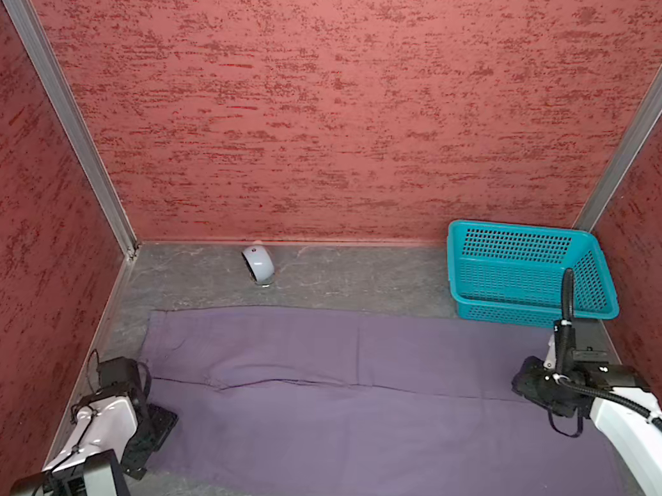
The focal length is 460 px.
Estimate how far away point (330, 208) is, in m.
1.177
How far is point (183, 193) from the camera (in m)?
1.148
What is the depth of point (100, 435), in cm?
51.9
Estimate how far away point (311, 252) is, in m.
1.229
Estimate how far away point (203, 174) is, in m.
1.099
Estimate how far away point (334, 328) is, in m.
1.059
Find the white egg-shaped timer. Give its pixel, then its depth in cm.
(257, 258), 108.9 cm
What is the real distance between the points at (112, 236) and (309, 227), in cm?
51.4
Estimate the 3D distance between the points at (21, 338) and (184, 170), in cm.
49.7
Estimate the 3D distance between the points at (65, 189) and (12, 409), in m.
0.453
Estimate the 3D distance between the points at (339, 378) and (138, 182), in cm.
67.4
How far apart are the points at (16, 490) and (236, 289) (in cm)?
73.8
